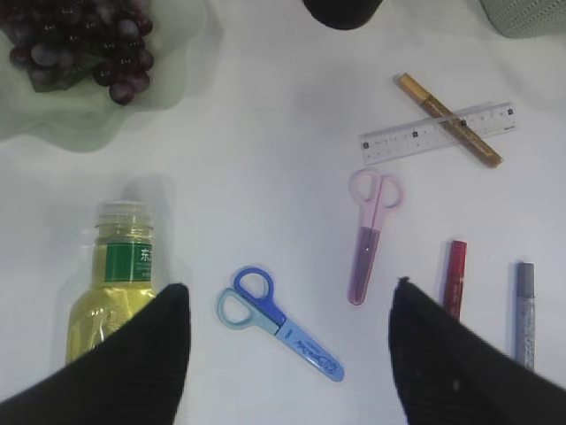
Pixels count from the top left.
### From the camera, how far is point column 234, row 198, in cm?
37.3 centimetres

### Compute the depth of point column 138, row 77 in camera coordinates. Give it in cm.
34.5 centimetres

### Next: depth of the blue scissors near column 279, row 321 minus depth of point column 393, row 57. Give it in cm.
-7.3 centimetres

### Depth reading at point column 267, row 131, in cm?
39.0 centimetres

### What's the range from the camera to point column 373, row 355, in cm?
37.2 centimetres

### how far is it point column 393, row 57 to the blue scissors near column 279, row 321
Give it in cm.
27.2 centimetres

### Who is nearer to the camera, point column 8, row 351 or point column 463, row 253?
point column 8, row 351

